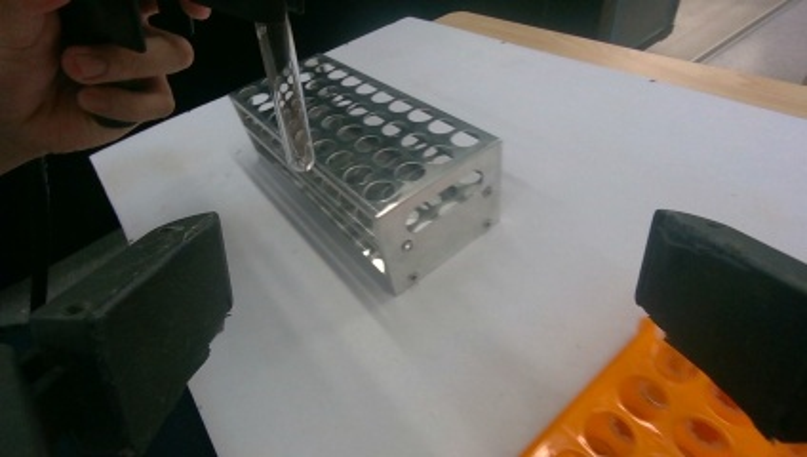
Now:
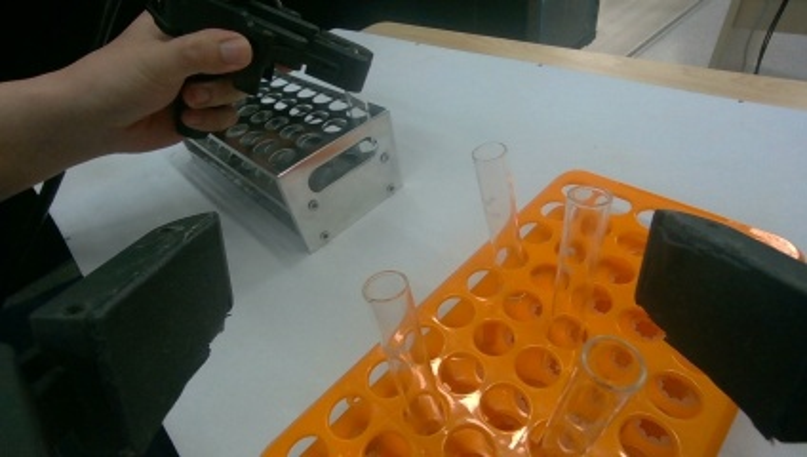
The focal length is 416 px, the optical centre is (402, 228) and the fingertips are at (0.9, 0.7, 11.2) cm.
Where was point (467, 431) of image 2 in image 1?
out of view
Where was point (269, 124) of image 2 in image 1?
[359, 144]
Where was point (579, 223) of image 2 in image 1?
out of view
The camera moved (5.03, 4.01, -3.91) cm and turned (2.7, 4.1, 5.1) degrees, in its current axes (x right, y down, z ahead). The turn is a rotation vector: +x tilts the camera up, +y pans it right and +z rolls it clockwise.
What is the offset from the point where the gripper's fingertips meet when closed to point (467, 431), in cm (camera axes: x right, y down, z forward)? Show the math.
Same point in image 1: out of view, so can't triangulate
Estimated depth ≈ 16.1 cm
Right of the camera = (x − centre x) × depth ÷ focal length = (467 − 402) × 16.1 ÷ 416 = 2.5 cm
Down from the camera = (y − centre y) × depth ÷ focal length = (431 − 228) × 16.1 ÷ 416 = 7.9 cm
From the fingertips = (right, down, depth) − fingertips = (2.5, 7.9, 16.1) − (0.9, 0.7, 11.2) = (1.6, 7.2, 4.9) cm
Would closing now pinch that exact spot? no
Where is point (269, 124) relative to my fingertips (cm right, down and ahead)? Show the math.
Same point in image 1: (359, 144)
Lens distortion: small
Corrected for the turn = (359, 144) rotated by (-2.7, -4.1, -5.1) degrees = (323, 169)
Shift in x = 323 − 269 = 54 px
Pixels from centre = 323 − 402 = -79 px
Depth = (focal length × move right − pixels from centre × move ahead) ÷ shift = (416 × 5.03 − (-79) × (-3.91)) ÷ 54 = (2092.48 − 308.89) ÷ 54 = 1783.59 ÷ 54 = 33.0 cm
Right of the camera ≈ -10.7 cm
Down from the camera ≈ -8.3 cm
From the fingertips = (right, down, depth) − fingertips = (-10.7, -8.3, 33.0) − (0.9, 0.7, 11.2) = (-11.6, -9.0, 21.8) cm
Would closing now pinch that exact spot? no
